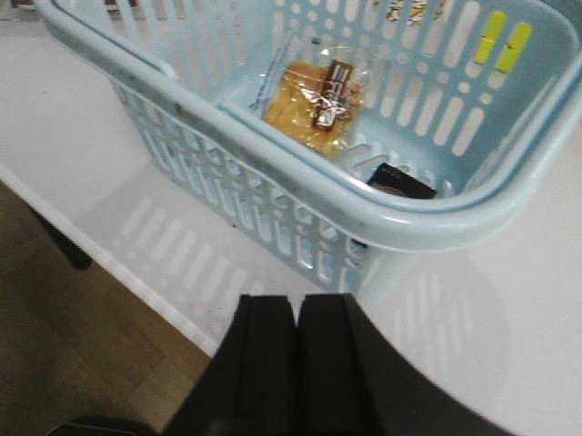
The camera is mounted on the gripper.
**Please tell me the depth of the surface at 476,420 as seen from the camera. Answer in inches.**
roughly 2.6 inches

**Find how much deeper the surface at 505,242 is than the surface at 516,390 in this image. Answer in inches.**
roughly 2.5 inches

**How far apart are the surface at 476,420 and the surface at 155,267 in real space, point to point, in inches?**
roughly 13.5 inches

